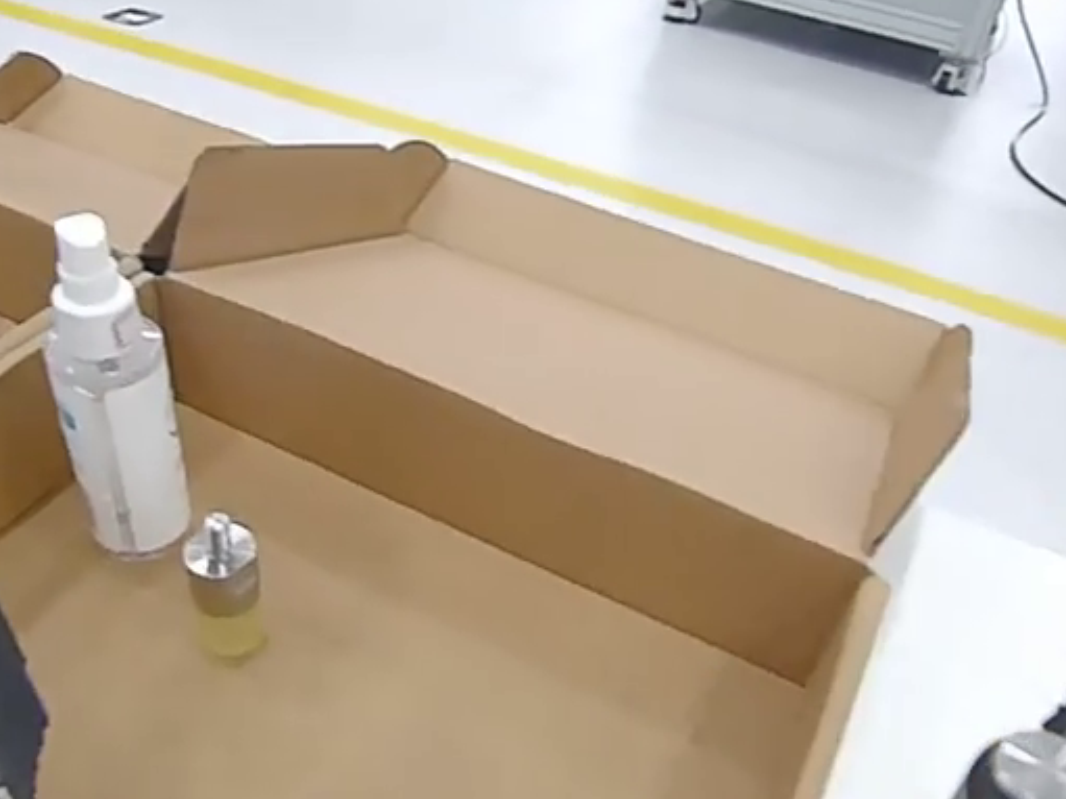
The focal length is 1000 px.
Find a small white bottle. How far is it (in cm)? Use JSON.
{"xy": [113, 382], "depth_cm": 34.2}
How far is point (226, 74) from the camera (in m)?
2.398
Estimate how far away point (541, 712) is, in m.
0.370
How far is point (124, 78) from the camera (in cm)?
231.2
